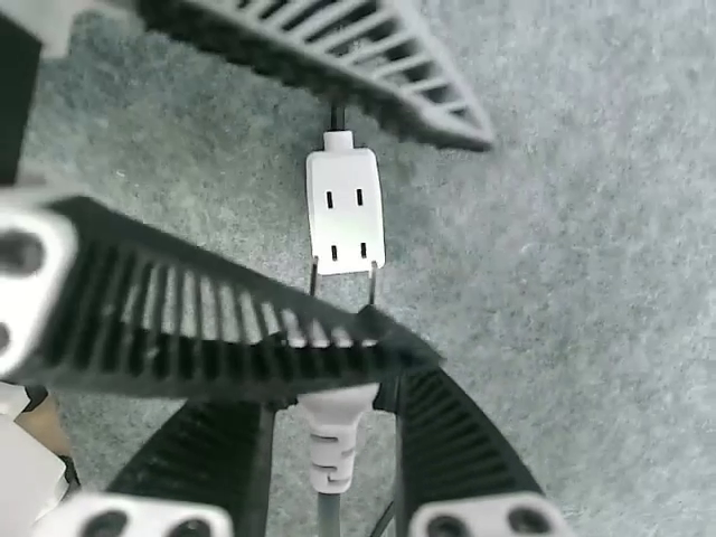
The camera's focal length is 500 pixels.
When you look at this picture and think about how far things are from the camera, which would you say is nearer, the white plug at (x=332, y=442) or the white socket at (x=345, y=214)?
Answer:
white plug
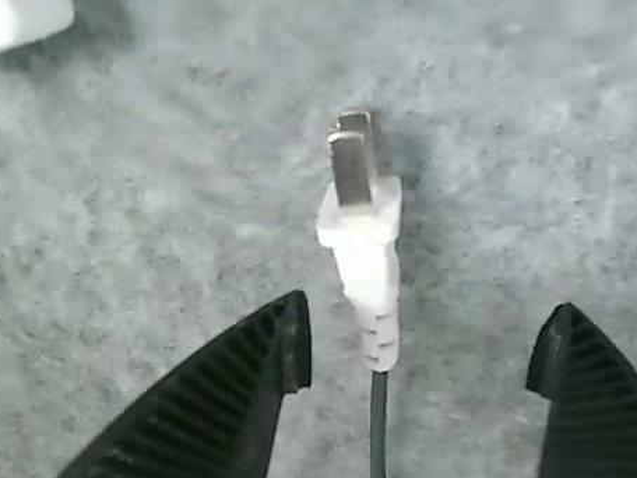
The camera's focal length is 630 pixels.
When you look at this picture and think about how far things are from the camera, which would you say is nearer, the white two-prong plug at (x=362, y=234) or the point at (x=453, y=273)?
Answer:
white two-prong plug at (x=362, y=234)
